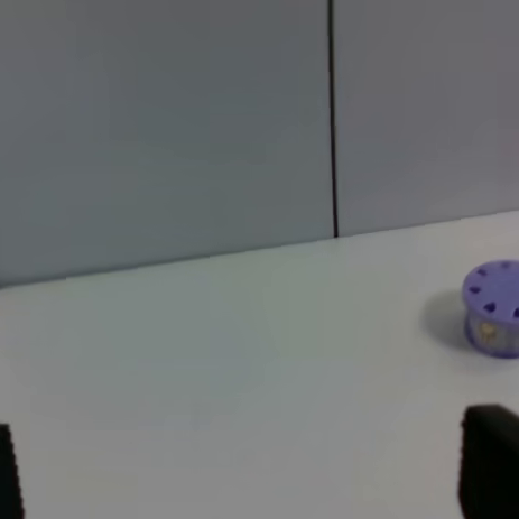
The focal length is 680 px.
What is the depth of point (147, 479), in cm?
49.1
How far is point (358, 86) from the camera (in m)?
0.588
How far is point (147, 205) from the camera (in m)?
0.651
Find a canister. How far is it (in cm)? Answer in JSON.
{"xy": [511, 308], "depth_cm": 52.3}
